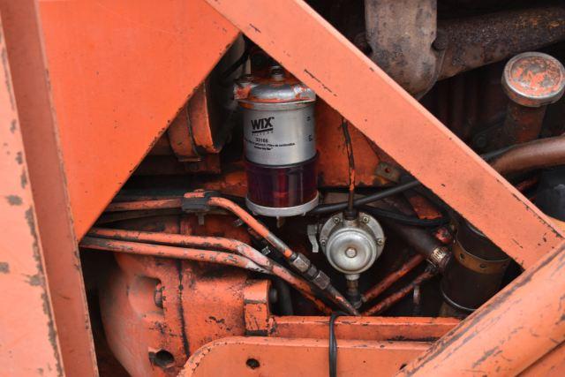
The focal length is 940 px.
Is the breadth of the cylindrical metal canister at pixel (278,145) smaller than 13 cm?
Yes
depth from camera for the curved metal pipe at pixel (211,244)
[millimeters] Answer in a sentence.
Along the camera's viewing axis, the curved metal pipe at pixel (211,244) is 1082 mm out.
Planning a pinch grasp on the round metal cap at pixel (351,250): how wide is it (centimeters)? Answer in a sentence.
Side to side, the width of the round metal cap at pixel (351,250) is about 6 cm.
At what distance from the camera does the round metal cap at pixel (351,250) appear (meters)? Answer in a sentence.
From where the picture was taken, the round metal cap at pixel (351,250) is about 1.10 m away.
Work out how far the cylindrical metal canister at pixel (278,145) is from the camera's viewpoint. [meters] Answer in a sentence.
From the lens, the cylindrical metal canister at pixel (278,145) is about 1.04 m away.
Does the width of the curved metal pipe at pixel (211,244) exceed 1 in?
No
